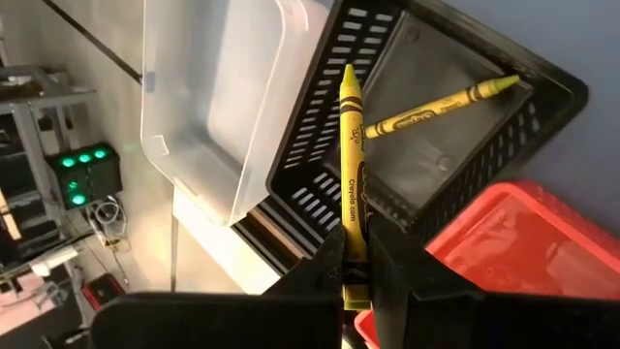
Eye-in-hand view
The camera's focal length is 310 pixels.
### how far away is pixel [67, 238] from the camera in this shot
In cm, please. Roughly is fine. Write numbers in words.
Three hundred forty-four centimetres.

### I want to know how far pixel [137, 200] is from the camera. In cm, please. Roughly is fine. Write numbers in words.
Two hundred ninety-three centimetres.

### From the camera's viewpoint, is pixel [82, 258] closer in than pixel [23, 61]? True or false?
False.

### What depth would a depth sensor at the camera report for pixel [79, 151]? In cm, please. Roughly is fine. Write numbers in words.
Two hundred seventy-four centimetres.

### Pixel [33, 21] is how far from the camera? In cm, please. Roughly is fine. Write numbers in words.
Two hundred eighty-eight centimetres.

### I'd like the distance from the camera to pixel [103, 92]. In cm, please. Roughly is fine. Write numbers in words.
Two hundred fifty-four centimetres.

